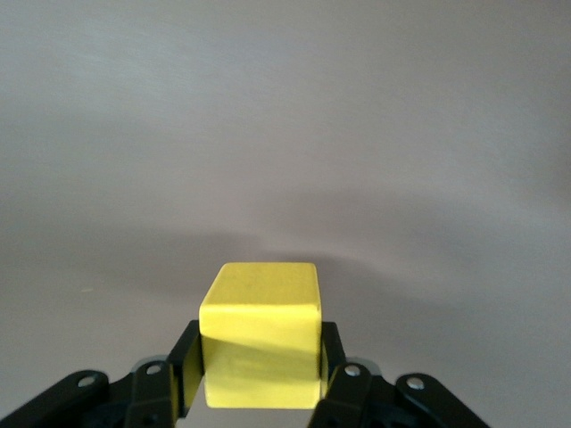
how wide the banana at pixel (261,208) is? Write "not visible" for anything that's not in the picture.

not visible

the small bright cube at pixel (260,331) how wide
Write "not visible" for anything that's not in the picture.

Approx. 48 mm.

